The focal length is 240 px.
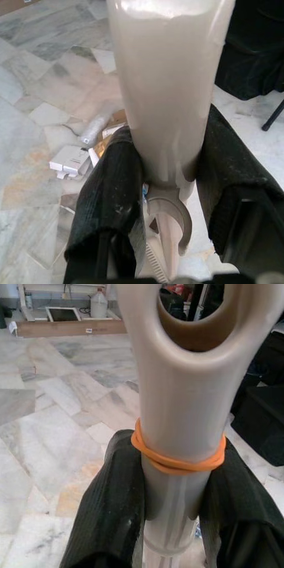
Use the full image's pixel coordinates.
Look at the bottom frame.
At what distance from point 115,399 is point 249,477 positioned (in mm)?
1348

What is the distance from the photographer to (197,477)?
0.212 feet

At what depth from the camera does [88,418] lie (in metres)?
1.232

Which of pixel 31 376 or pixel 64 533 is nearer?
pixel 64 533

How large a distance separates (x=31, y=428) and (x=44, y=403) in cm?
19.2

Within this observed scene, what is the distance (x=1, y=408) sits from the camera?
117.4cm

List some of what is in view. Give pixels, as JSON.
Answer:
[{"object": "orange rubber band", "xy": [178, 458]}]

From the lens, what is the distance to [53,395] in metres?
1.311

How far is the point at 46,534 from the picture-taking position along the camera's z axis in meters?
0.796

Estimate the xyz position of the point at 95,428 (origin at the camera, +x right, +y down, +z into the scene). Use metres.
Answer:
(-0.227, 0.013, 1.186)

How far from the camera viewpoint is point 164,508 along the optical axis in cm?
7.5

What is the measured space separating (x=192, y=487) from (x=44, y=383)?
1455mm

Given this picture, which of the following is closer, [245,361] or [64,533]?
[245,361]

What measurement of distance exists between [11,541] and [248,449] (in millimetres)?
1126

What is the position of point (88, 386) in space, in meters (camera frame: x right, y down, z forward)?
(-0.313, -0.232, 1.435)

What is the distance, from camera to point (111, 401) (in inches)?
53.86

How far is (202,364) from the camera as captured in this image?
0.187ft

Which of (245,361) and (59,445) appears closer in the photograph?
(245,361)
